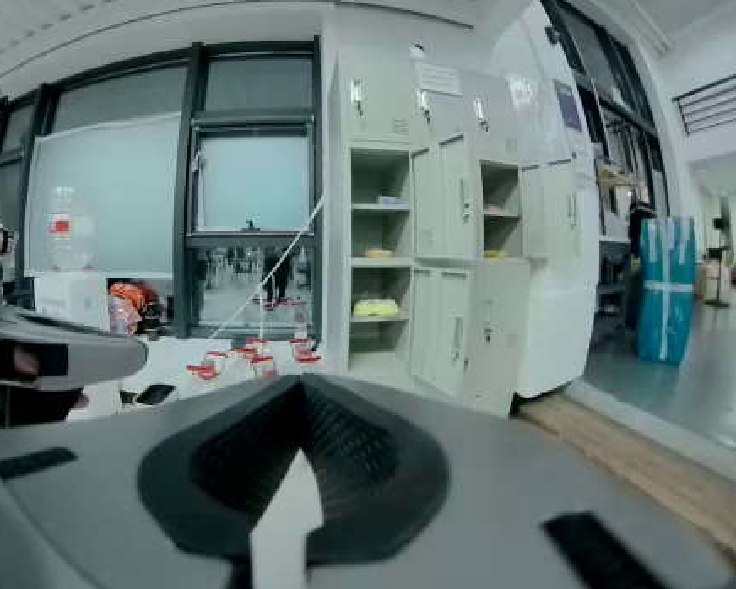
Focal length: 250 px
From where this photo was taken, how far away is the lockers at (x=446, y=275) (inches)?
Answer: 34.9
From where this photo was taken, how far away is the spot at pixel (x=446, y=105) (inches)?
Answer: 37.1
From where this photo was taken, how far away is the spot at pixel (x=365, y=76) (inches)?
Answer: 32.4
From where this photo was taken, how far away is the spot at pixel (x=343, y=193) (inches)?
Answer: 34.8
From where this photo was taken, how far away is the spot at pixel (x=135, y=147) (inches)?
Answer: 43.7
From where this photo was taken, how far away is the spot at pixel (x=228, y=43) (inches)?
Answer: 44.1
